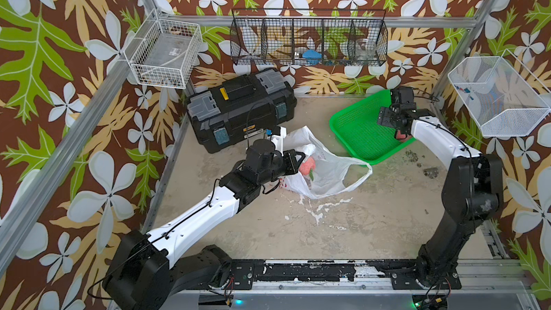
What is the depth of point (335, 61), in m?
0.96
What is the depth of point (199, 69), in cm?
114.6
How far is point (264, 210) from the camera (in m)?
0.89
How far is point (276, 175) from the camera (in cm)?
68.3
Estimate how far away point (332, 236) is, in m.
0.83
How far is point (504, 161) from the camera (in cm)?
83.5
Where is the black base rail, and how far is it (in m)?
(400, 274), 0.755 m
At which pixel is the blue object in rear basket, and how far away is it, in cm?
(312, 56), 96.1 cm
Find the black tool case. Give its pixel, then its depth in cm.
(221, 117), 92.0 cm
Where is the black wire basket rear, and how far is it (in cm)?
(281, 37), 99.5 cm
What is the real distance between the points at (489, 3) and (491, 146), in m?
0.50
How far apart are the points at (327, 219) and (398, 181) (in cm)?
31.1
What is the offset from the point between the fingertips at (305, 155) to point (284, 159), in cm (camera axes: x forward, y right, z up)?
-8.5, -5.9, 0.0
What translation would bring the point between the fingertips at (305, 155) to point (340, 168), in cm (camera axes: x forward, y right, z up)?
9.9, 12.7, -6.0
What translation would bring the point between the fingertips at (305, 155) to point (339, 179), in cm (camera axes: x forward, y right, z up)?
8.2, 11.8, -9.5
